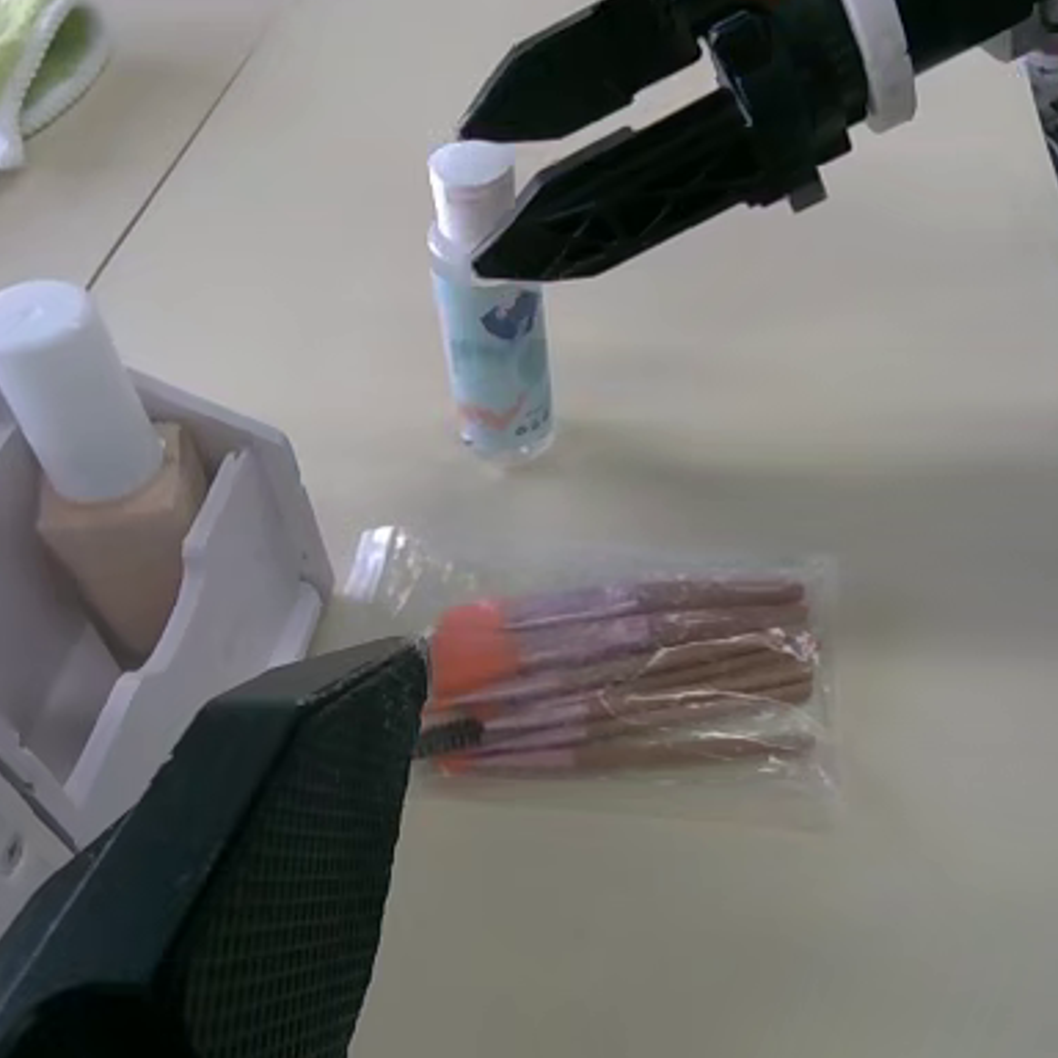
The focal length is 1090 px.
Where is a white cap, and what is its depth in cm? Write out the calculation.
Position in the image: (39, 334)
Edges: (13, 288), (126, 493)
Apparent span = √((126 - 13)² + (493 - 288)²) = 234 px
True span ≈ 4.9 cm
Depth = focal length · true span / apparent span = 1090 · 4.9 / 234 = 22.8 cm
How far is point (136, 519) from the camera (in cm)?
24.5
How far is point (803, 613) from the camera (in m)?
0.315
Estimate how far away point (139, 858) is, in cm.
6.3
